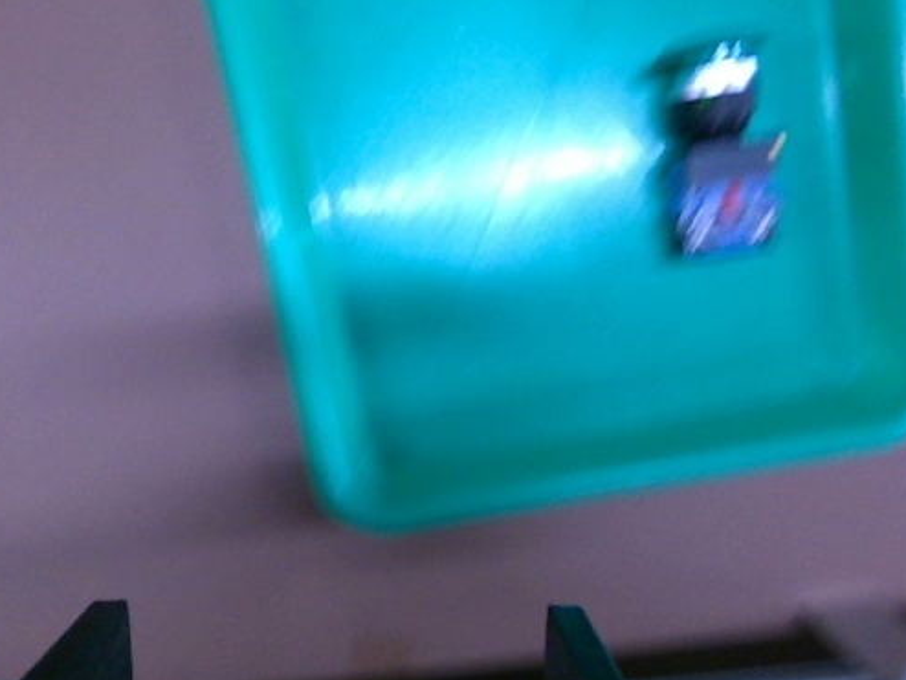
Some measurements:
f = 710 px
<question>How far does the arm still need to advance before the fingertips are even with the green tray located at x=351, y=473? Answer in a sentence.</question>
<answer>Along the tool axis, the green tray located at x=351, y=473 sits beyond the tool tip by 13.8 cm.</answer>
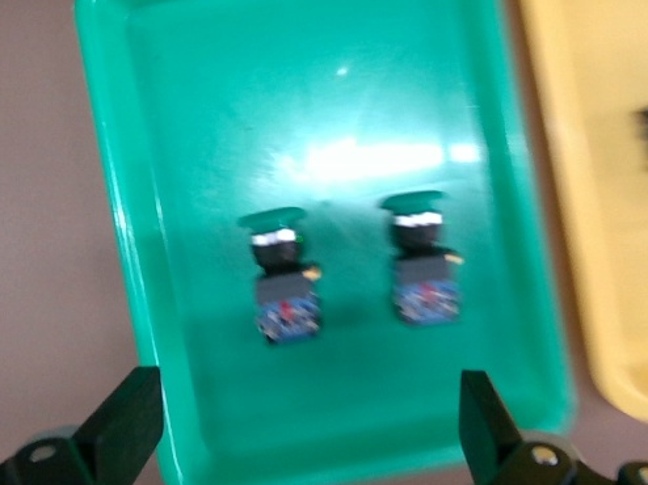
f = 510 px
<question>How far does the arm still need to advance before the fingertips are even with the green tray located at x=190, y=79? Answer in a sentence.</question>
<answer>Along the tool axis, the green tray located at x=190, y=79 sits beyond the tool tip by 18.0 cm.</answer>
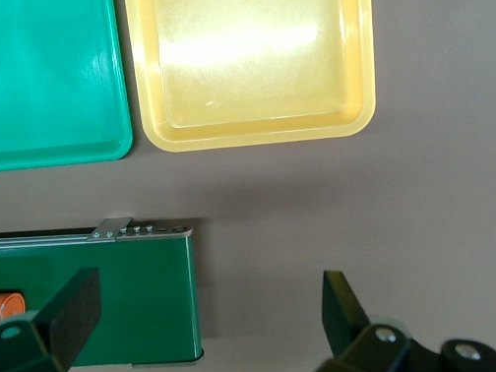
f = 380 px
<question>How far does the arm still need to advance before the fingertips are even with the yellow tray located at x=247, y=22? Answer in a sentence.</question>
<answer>Along the tool axis, the yellow tray located at x=247, y=22 sits beyond the tool tip by 29.5 cm.</answer>
